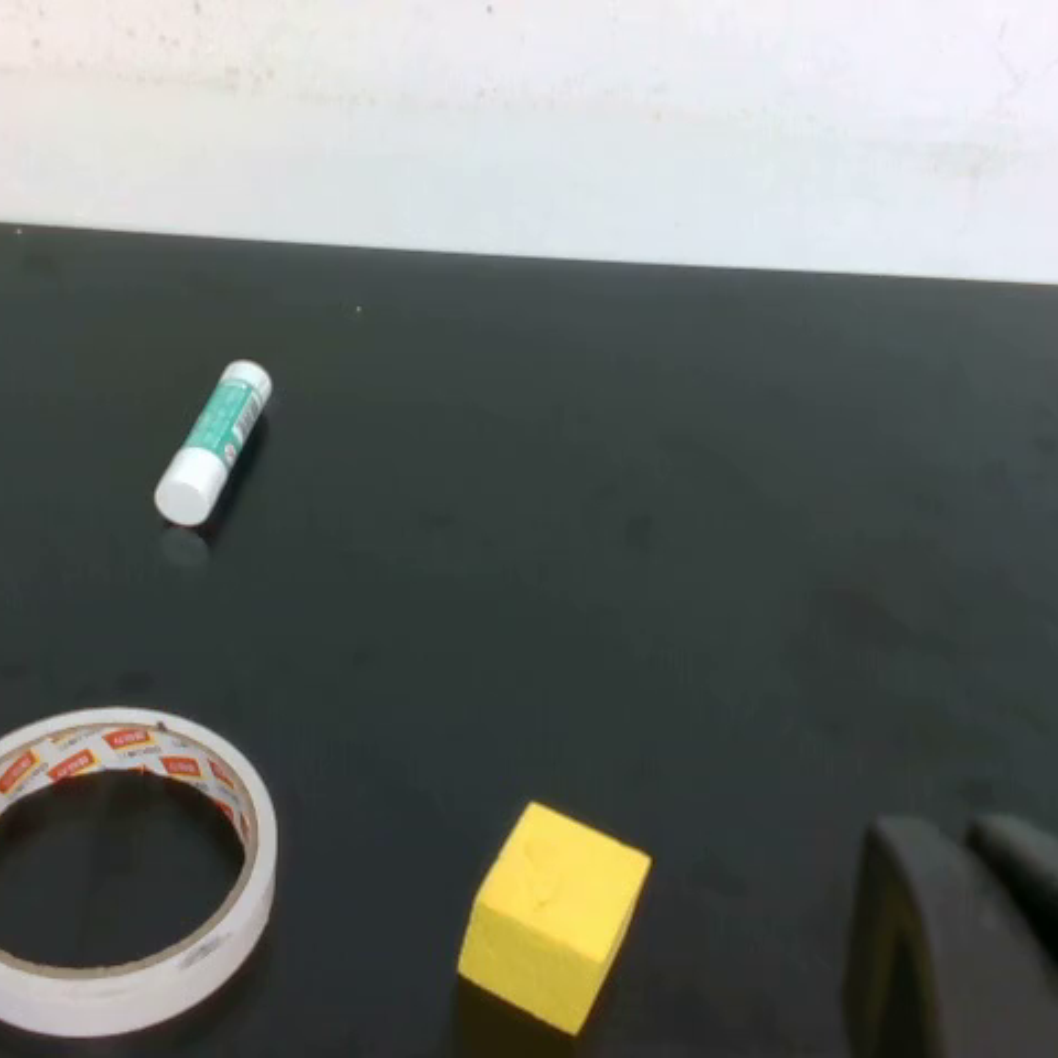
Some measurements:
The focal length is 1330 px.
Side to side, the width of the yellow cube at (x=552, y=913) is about 4 cm.
